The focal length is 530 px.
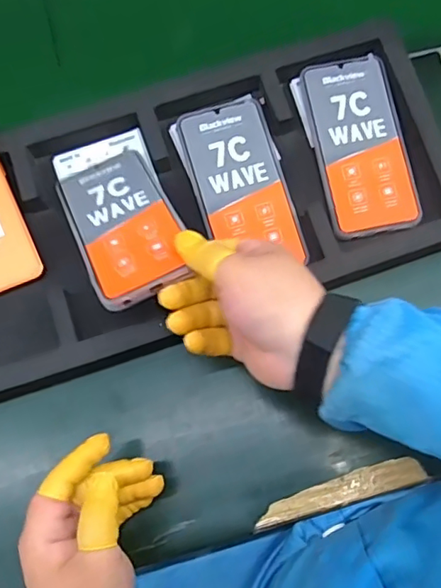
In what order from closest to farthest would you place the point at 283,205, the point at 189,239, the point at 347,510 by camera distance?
the point at 189,239
the point at 347,510
the point at 283,205

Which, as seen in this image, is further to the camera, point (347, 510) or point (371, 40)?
point (371, 40)

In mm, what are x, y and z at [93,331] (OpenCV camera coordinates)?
(-104, 32, 448)

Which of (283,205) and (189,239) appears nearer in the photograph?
(189,239)

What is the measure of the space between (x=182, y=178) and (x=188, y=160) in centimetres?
1.7

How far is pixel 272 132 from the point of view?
0.50m

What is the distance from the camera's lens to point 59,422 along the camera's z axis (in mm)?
454

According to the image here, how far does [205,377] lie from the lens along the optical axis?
46.0 centimetres

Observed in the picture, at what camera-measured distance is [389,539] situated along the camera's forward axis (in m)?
0.30

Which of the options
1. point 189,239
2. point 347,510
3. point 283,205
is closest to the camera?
point 189,239

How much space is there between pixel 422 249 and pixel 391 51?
187mm

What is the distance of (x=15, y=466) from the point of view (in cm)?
44.6

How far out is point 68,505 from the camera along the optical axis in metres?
0.37

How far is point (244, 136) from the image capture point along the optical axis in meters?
0.49

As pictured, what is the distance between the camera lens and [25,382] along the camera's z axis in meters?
0.44

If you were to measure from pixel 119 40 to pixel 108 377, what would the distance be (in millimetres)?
1066

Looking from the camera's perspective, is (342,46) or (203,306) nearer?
(203,306)

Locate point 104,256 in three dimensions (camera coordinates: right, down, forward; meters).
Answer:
(-0.087, -0.027, 0.421)

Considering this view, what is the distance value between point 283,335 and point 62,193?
25.9 cm

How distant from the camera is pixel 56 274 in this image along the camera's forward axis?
46.9 centimetres

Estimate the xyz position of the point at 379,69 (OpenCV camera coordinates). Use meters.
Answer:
(0.147, -0.205, 0.498)

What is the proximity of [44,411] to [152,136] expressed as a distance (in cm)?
26.0

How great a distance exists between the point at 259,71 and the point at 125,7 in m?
0.87
